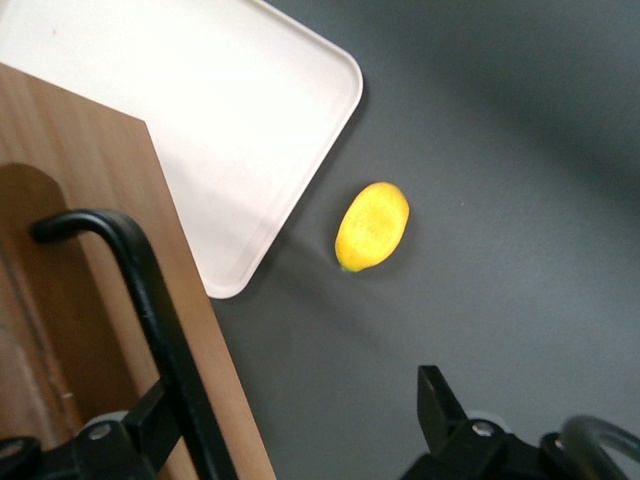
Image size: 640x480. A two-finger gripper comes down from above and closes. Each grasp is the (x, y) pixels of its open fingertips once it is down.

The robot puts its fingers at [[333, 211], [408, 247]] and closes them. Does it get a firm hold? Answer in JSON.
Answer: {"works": true}

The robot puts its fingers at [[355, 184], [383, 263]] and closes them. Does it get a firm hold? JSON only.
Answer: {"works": true}

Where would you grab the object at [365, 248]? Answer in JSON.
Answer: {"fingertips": [[335, 211], [406, 246]]}

